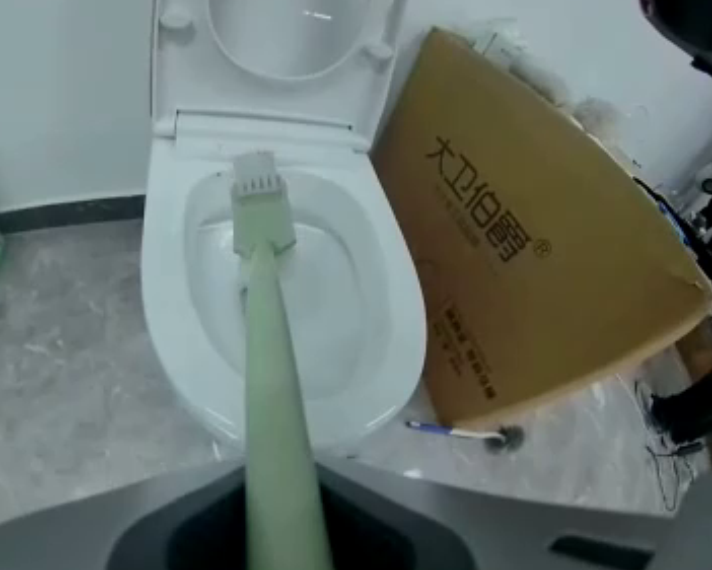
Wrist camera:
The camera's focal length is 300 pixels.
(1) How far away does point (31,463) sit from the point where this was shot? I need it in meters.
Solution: About 0.336 meters from the camera.
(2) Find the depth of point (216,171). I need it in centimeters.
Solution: Maybe 40.5 centimeters.
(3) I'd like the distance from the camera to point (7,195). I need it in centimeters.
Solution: Maybe 46.9 centimeters.
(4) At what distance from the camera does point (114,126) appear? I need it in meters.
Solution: It's 0.528 meters away.
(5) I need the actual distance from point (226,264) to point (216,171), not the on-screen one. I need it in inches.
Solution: Roughly 7.0 inches in a straight line.
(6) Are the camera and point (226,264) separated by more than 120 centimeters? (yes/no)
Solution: no
